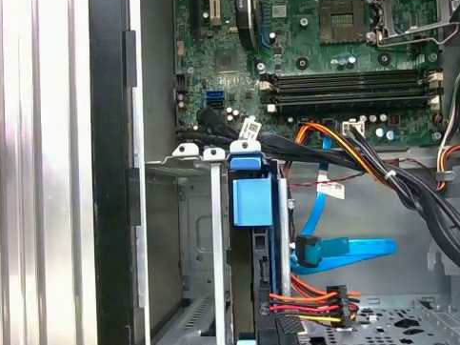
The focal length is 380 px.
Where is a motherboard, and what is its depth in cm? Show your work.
Pixel: (278, 50)
Opposite edges: (175, 51), (440, 51)
Apparent span = 440 - 175 = 265 px
Real span ≈ 24.4 cm
Distance from the camera = focal length * real span / apparent span = 380 * 24.4 / 265 = 35.0 cm
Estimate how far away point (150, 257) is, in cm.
27.7
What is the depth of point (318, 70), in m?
0.350
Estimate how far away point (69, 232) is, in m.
0.385
